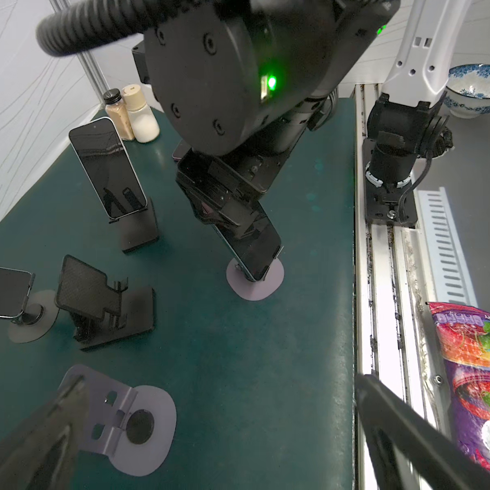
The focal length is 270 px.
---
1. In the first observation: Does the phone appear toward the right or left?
left
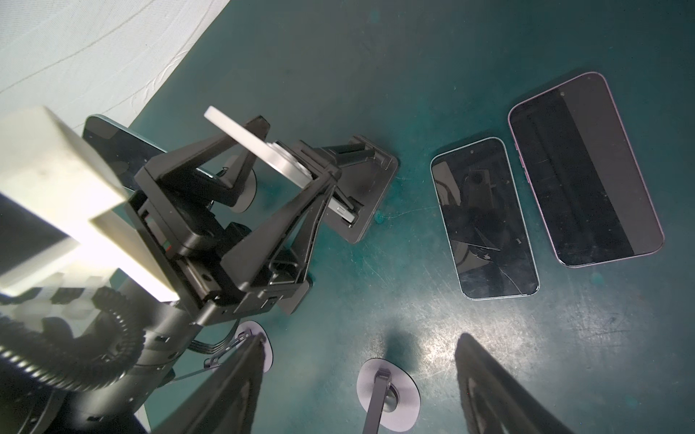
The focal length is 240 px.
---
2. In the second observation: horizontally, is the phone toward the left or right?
right
